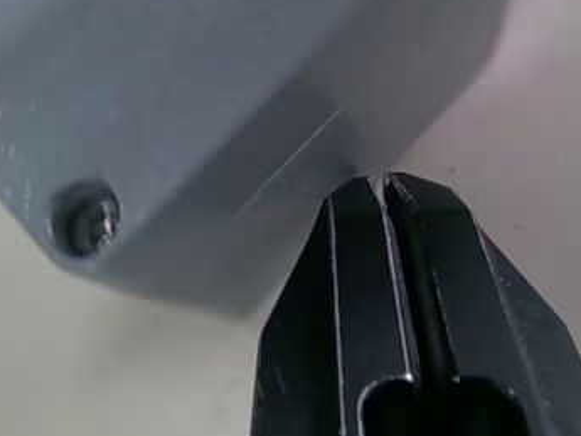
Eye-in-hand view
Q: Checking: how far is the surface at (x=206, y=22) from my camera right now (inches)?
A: 2.6 in
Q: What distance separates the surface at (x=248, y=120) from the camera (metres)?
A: 0.063 m
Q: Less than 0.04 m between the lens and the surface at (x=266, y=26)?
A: no
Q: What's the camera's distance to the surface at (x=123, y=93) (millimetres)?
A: 65 mm
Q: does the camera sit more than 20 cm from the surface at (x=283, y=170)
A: no
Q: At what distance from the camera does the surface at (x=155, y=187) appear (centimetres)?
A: 6.3 cm
